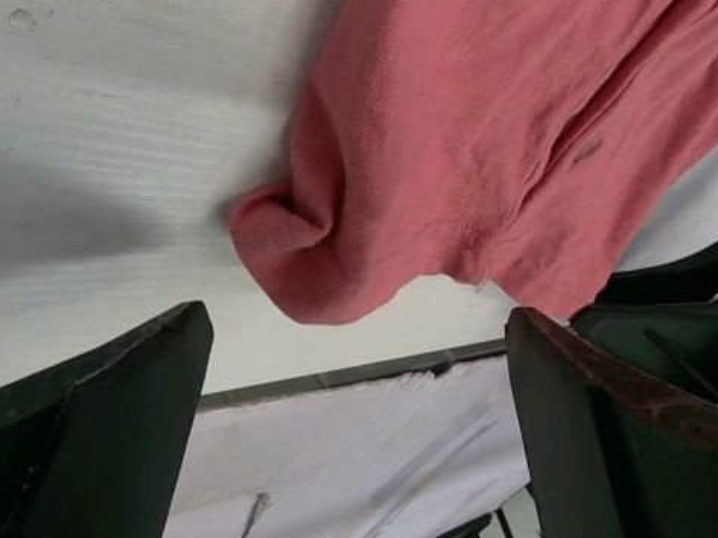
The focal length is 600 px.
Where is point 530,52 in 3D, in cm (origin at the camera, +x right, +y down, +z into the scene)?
(5.0, -6.3, 17.1)

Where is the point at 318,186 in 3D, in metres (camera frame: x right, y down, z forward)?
(-0.010, -0.021, 0.154)

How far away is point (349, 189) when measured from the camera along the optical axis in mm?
150

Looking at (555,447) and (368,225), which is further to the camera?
(368,225)

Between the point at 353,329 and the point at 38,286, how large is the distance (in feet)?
0.434

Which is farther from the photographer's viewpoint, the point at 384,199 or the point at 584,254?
the point at 584,254

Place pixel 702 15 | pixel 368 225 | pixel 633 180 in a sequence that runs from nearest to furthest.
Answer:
pixel 368 225 < pixel 702 15 < pixel 633 180

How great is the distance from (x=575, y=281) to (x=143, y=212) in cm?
20.6

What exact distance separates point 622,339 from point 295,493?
228mm

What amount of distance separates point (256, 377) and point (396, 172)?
12.4 cm

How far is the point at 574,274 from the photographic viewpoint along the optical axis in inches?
10.90

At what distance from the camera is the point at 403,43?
5.17 inches

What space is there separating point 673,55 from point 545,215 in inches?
2.83

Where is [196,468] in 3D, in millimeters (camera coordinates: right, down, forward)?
(-73, 90, 273)

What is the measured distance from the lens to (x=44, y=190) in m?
0.130

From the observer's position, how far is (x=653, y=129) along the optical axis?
0.238m

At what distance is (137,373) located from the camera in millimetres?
109

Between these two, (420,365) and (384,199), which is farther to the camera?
(420,365)

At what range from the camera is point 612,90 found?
0.200 meters

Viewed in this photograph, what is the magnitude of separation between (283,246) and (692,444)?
0.114m

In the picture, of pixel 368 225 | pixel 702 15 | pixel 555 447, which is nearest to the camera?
pixel 555 447

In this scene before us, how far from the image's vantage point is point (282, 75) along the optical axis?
0.139 metres

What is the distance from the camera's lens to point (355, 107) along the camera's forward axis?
0.444 feet
